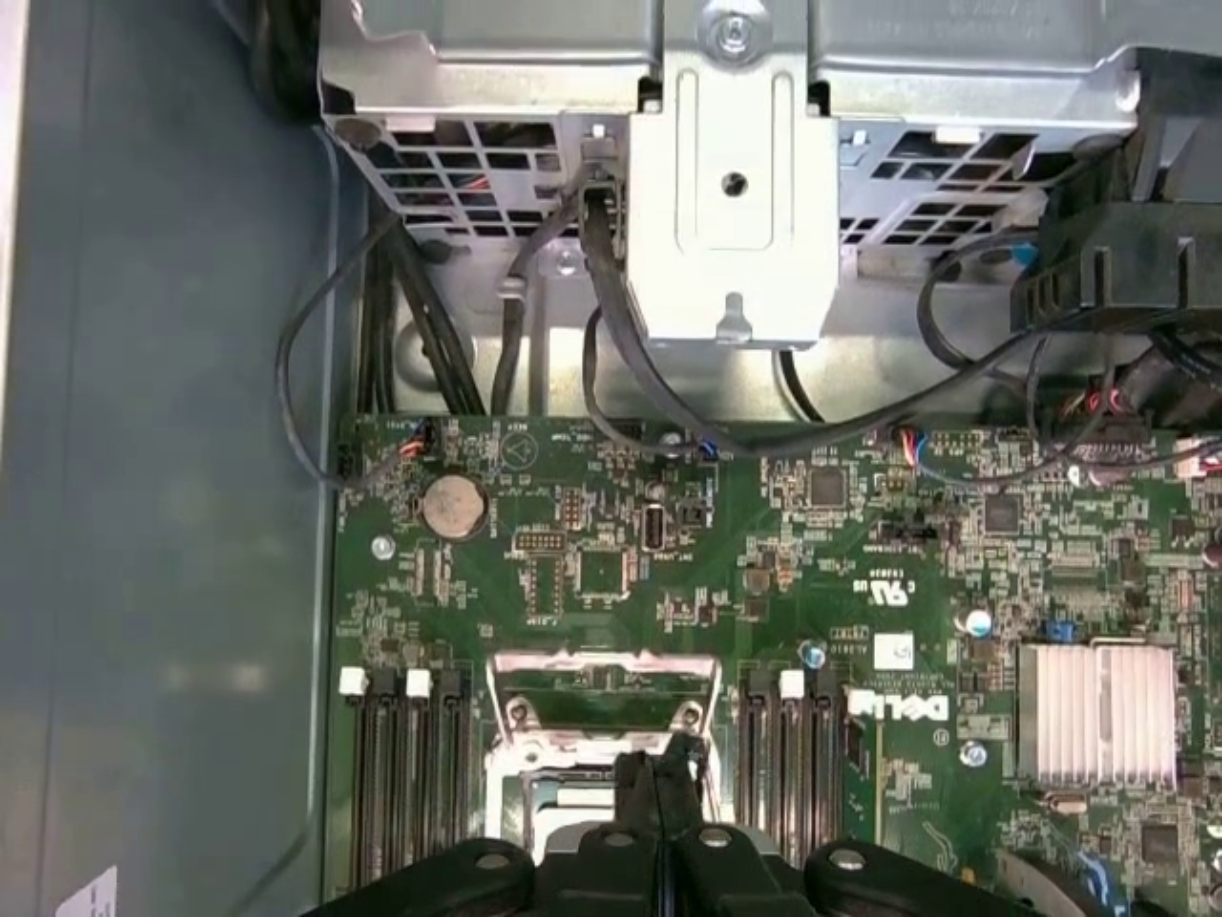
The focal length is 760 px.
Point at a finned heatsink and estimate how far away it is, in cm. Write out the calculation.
Pixel: (1096, 705)
Endpoints: (1020, 715), (1175, 715)
Apparent size = 1175 − 1020 = 155 px
Physical size ≈ 4.9 cm
Distance = focal length × physical size / apparent size = 760 × 4.9 / 155 = 24.0 cm
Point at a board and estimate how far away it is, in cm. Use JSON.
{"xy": [837, 562], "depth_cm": 25.1}
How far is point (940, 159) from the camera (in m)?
0.20
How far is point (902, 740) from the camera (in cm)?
24.8
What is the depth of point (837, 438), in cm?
24.3
